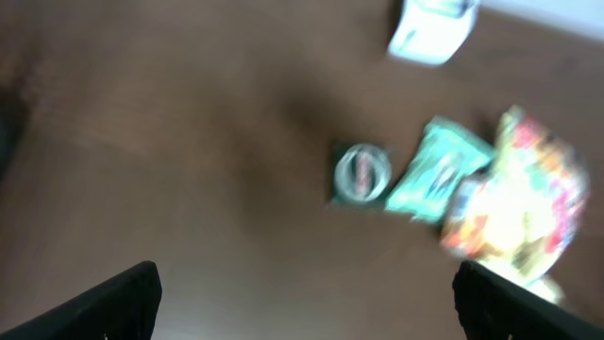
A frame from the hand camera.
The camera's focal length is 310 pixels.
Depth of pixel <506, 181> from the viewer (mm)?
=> ~329 millimeters.
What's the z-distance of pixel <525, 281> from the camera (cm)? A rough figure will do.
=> ~32 centimeters.
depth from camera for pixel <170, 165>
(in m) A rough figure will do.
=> ~0.32 meters.
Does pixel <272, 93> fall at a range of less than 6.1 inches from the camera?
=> No.
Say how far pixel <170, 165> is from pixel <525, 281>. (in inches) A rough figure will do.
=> ~15 inches.
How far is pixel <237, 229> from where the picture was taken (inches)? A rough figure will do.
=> ~12 inches.
